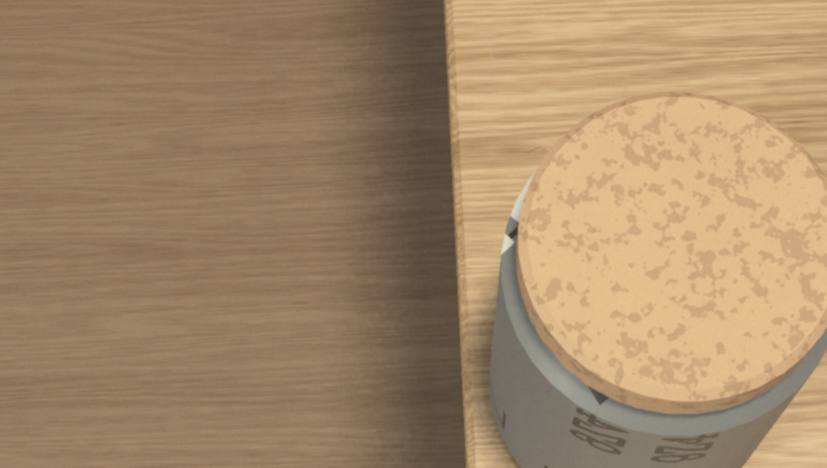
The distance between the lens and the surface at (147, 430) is 116.5 cm.
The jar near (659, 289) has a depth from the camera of 38.1 cm.
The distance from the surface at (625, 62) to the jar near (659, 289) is 16.6 cm.
